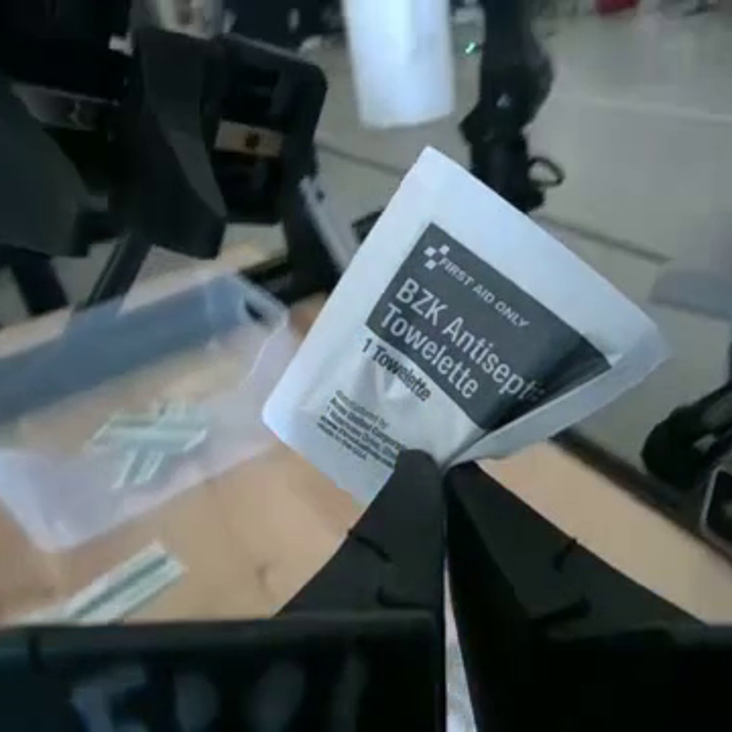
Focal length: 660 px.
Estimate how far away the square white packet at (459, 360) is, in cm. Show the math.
Real size ≈ 5.3 cm
Endpoints: (352, 493), (556, 240)
Size in the image = sqrt((556 - 352)^2 + (493 - 240)^2) = 325 px
Depth = focal length * real size / size in the image = 660 * 5.3 / 325 = 10.8 cm
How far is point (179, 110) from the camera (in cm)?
17.4
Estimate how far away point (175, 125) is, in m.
0.168
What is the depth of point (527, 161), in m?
0.698
